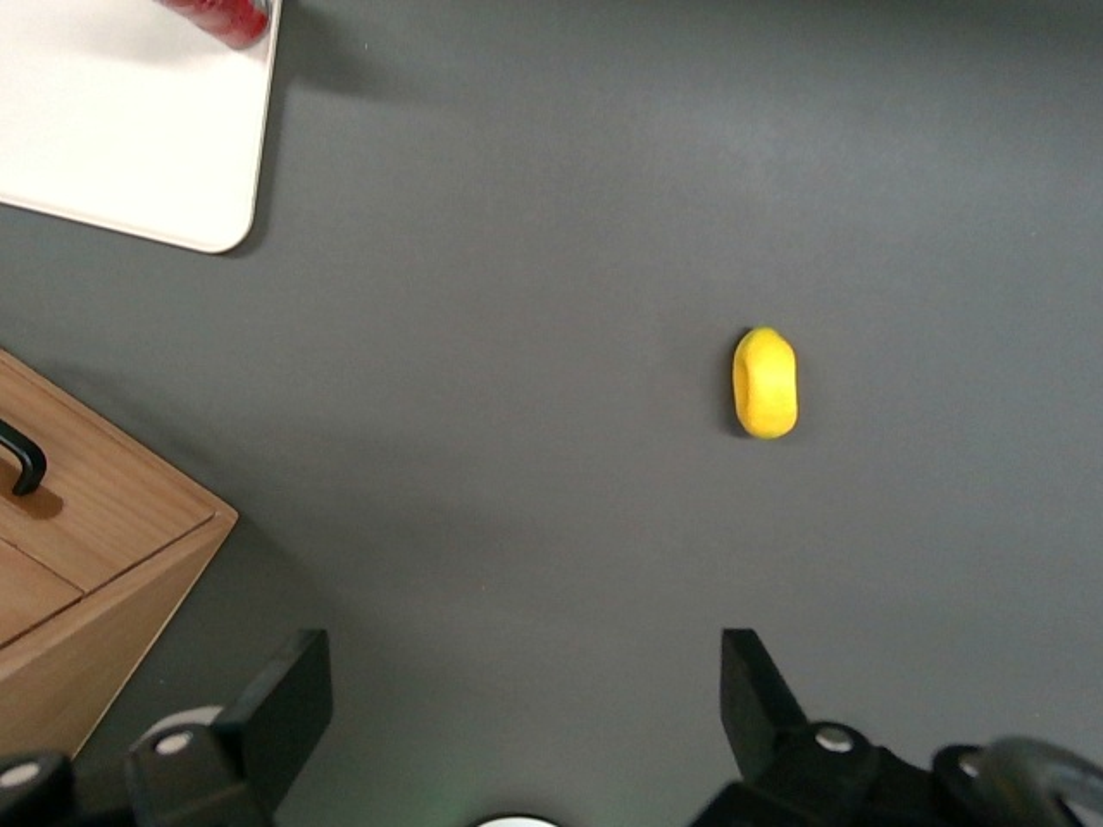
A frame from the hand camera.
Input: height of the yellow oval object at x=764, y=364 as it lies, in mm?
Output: 50 mm
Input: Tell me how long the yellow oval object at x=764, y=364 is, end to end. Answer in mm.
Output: 84 mm
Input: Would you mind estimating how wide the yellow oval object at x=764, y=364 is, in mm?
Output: 44 mm
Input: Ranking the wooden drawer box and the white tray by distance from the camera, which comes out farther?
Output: the white tray
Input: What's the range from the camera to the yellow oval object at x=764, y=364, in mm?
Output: 492 mm
